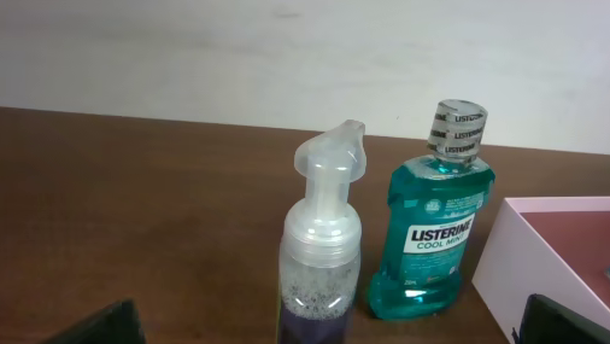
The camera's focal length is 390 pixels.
Next: depth of point (x=509, y=64) minus depth of point (x=433, y=145). Measure in centimeters.
32.2
What's the front-to-back distance from point (x=82, y=176) to point (x=264, y=126), relative to the camera? Measure in centimeters.
15.8
Is point (x=110, y=143) nearer to the camera than point (x=482, y=333), or the other way round?
point (x=482, y=333)
